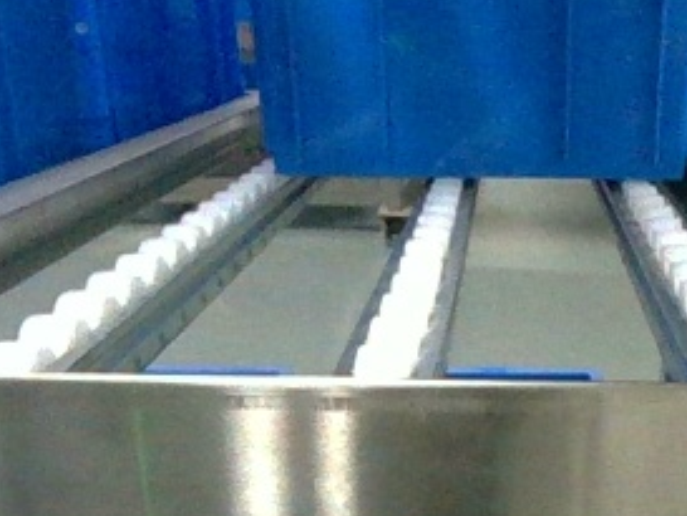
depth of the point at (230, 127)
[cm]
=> 91.6 cm from the camera.
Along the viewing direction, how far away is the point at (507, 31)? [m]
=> I'd estimate 0.742 m.
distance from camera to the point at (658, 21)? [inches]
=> That's 28.2 in.
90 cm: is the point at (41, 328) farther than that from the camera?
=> no
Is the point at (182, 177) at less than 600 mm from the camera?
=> no
